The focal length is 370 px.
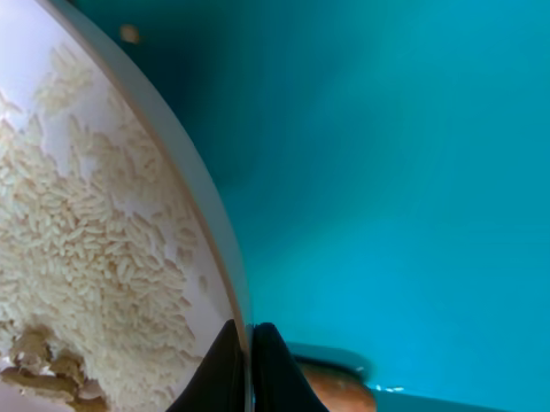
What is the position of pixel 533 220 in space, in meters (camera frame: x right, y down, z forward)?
(0.129, 0.008, 0.195)

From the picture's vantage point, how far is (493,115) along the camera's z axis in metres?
0.173

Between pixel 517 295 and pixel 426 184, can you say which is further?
pixel 517 295

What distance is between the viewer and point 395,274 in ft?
0.709

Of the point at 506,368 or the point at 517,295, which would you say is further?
the point at 506,368

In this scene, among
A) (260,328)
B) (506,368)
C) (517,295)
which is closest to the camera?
(260,328)

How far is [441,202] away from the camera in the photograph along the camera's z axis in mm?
194

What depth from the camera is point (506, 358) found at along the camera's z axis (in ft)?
0.777

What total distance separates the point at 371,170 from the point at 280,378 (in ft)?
0.464

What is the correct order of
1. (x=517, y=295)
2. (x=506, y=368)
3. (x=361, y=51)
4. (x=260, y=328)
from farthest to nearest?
1. (x=506, y=368)
2. (x=517, y=295)
3. (x=361, y=51)
4. (x=260, y=328)

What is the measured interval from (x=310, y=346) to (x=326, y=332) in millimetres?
17

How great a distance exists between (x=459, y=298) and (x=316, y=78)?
0.149 meters

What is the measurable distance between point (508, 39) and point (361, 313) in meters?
0.159

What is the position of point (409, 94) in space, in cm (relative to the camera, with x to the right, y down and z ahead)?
(6.0, -5.0, 17.2)

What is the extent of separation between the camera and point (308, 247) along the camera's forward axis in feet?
0.697

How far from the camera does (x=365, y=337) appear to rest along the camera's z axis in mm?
240

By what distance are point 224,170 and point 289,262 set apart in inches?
2.61

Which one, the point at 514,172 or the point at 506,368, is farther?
the point at 506,368

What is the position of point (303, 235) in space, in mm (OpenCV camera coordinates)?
(16, 17, 210)

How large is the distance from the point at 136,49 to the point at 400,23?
118mm

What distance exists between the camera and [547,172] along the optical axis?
0.600ft

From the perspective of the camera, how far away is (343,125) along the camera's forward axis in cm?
18.0

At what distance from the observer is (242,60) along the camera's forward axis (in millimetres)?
170
